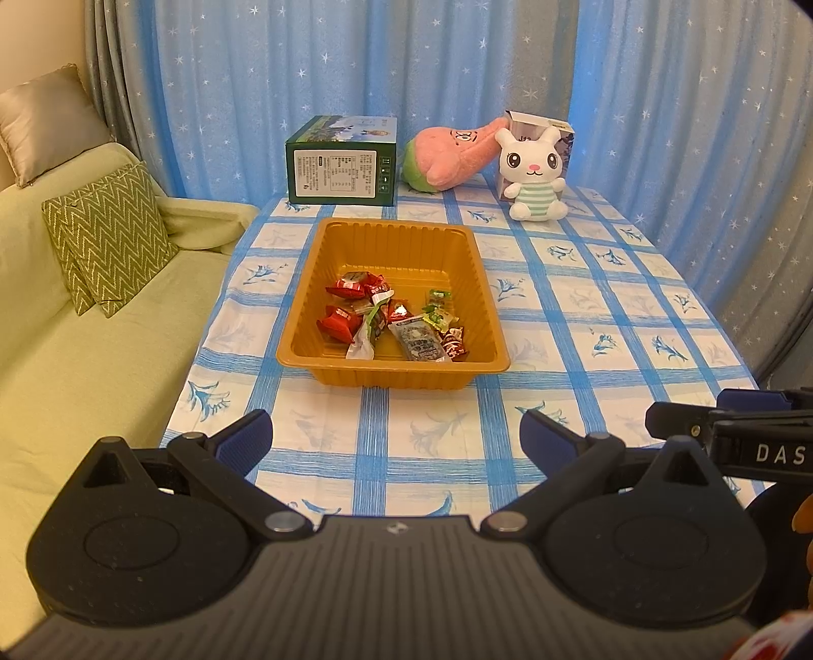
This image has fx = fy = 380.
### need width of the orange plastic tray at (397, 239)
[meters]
It measures about 0.216 meters.

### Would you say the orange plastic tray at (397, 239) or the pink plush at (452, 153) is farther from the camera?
Looks like the pink plush.

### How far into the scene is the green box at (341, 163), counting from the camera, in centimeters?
About 64.3 centimeters.

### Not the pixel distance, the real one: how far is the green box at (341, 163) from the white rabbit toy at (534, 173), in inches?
14.0 inches or so.

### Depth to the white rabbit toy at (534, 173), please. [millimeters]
That's 631 millimeters.

